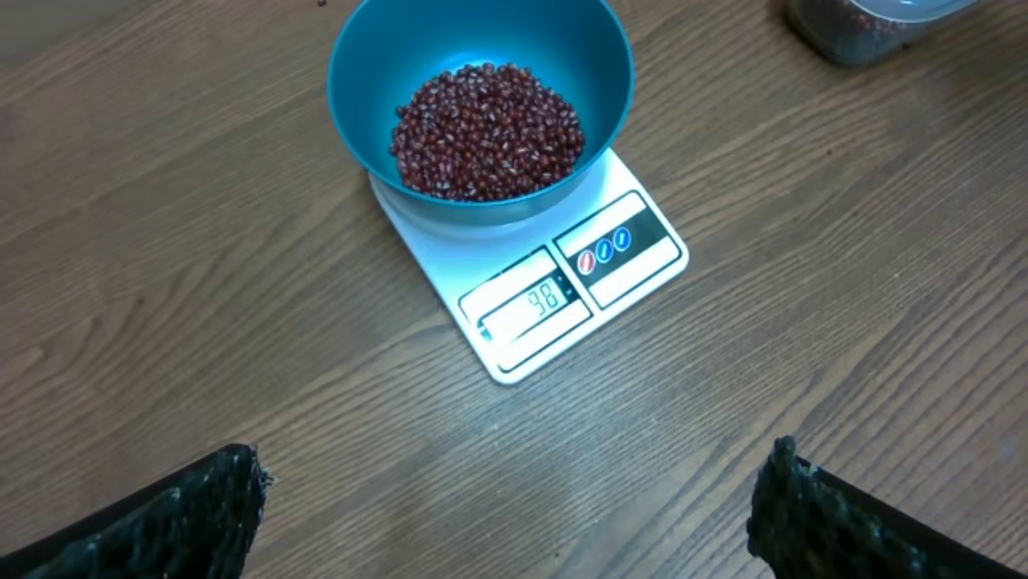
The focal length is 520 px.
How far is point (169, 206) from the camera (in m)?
0.376
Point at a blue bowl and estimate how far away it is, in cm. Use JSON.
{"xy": [408, 39], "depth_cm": 32.5}
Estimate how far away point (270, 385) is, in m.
0.334
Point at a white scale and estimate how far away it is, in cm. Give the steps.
Position in the image: (537, 279)
Opposite edges: (435, 286), (621, 162)
Span in the image = √((621 − 435)² + (286 − 162)²) = 224 px
Real span ≈ 15.0 cm
Distance from the camera = focal length × real span / span in the image = 520 × 15.0 / 224 = 34.8 cm
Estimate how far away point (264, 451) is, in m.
0.321
